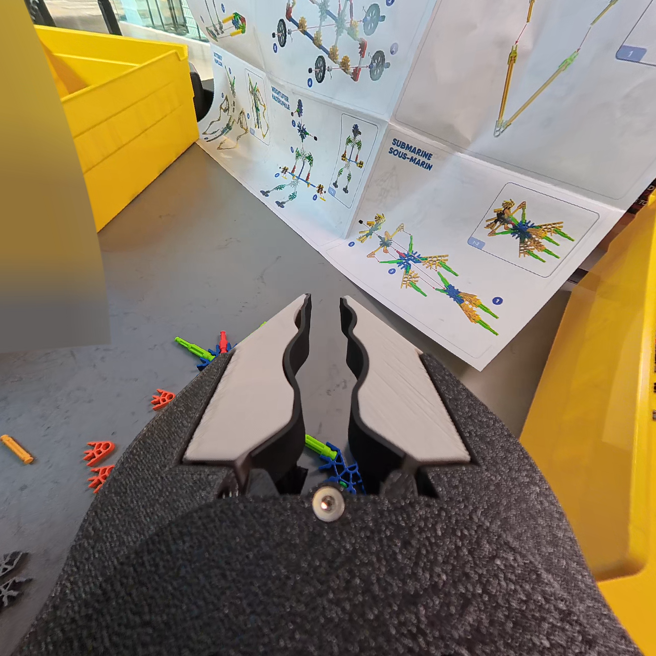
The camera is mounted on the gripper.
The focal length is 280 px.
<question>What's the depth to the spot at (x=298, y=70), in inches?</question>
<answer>10.6 inches.</answer>
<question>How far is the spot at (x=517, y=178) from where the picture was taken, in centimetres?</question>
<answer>21.1 centimetres.</answer>
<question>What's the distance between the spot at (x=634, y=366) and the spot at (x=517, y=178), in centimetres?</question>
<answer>16.8 centimetres.</answer>
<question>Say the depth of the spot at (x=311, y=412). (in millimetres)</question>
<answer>188 millimetres.</answer>
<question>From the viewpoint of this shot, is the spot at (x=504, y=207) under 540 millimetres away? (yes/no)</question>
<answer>Yes.</answer>
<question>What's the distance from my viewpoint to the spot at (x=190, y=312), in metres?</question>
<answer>0.230 metres.</answer>
